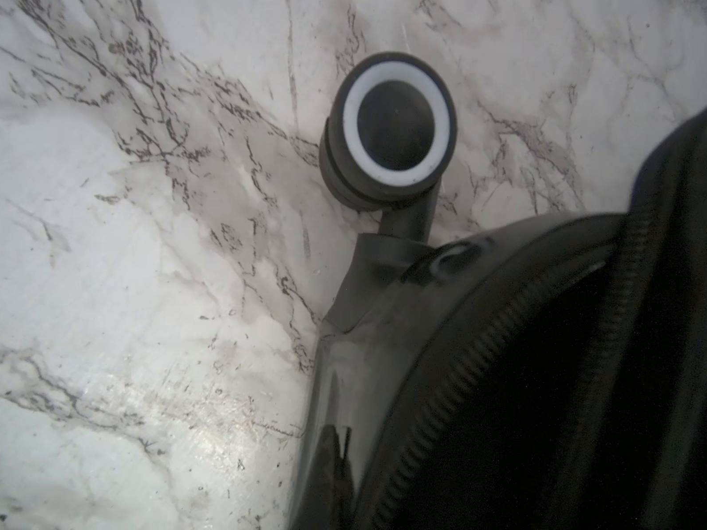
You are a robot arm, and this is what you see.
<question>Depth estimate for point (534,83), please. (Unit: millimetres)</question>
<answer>203 mm</answer>
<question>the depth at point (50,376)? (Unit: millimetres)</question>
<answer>127 mm</answer>
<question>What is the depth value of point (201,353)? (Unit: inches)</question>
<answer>5.8 in</answer>
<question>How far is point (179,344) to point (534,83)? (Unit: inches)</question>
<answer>10.3 in</answer>
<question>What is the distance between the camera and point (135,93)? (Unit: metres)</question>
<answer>0.130 m</answer>
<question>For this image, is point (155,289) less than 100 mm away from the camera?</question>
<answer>no</answer>
